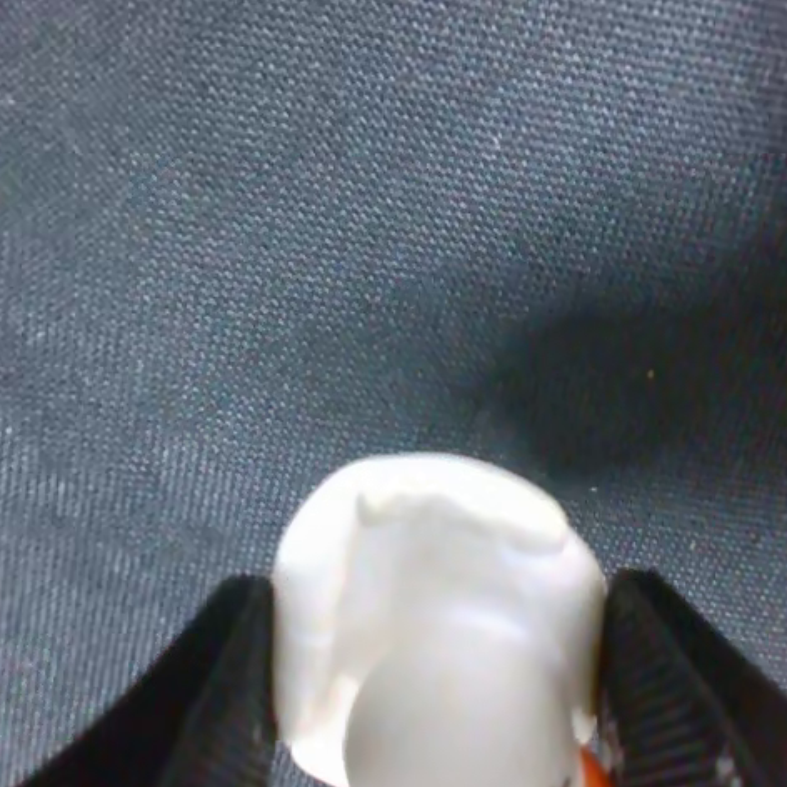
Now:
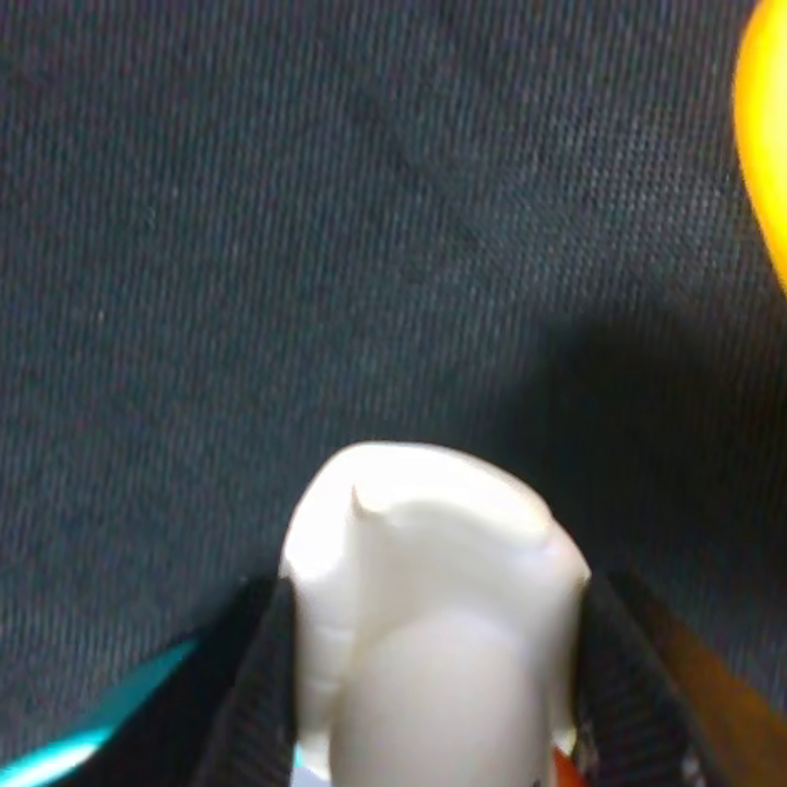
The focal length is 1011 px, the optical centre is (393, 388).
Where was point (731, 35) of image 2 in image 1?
out of view
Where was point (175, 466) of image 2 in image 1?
out of view
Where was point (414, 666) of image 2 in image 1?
moved
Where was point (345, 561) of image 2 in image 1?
moved
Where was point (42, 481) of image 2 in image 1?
out of view
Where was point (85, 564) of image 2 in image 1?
out of view
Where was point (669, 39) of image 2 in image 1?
out of view
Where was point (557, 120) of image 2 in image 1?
out of view
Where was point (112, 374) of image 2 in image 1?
out of view
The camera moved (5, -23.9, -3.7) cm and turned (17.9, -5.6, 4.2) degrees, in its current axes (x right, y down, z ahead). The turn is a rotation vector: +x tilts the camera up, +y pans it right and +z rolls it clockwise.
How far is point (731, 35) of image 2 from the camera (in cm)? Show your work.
Same point in image 1: out of view, so can't triangulate
Depth by eye ≈ 18.4 cm
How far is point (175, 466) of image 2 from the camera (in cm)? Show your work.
Same point in image 1: out of view, so can't triangulate
Depth by eye ≈ 19.7 cm
